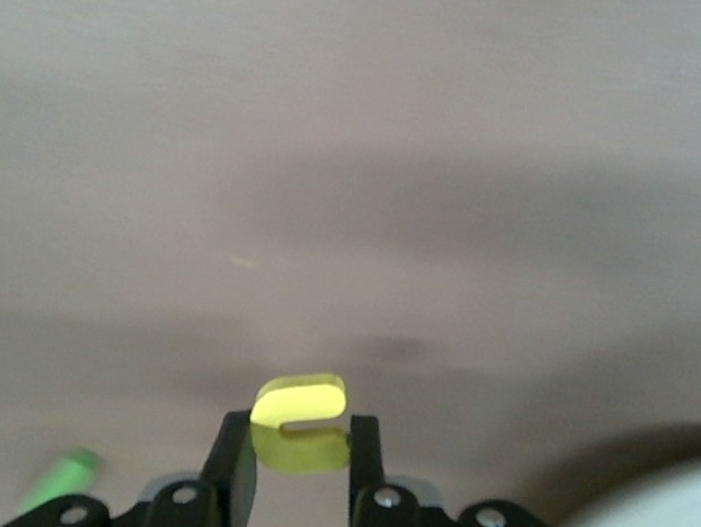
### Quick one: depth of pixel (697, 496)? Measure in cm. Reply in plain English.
From the look of it, pixel (697, 496) is 22.6 cm from the camera.

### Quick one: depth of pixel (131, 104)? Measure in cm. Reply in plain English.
From the look of it, pixel (131, 104) is 19.0 cm from the camera.

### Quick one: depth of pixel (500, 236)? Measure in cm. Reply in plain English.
From the look of it, pixel (500, 236) is 20.5 cm from the camera.

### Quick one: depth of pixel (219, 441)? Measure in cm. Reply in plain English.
From the look of it, pixel (219, 441) is 14.5 cm from the camera.

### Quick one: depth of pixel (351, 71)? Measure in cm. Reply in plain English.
From the look of it, pixel (351, 71) is 18.8 cm from the camera.

